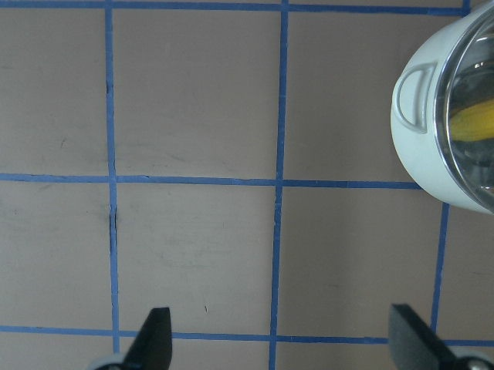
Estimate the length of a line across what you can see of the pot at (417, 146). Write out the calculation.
True size ≈ 20.7 cm
Edge pixels: (442, 28), (442, 200)
Size in pixels = 200 − 28 = 172 px
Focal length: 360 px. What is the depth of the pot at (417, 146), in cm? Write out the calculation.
Distance = focal length × true size / size in pixels = 360 × 20.7 / 172 = 43.3 cm
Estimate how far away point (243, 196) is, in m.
0.515
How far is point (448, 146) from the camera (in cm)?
37.0
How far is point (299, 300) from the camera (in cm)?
53.3
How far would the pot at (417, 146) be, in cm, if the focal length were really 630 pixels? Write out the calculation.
Distance = focal length × true size / size in pixels = 630 × 20.7 / 172 = 75.8 cm
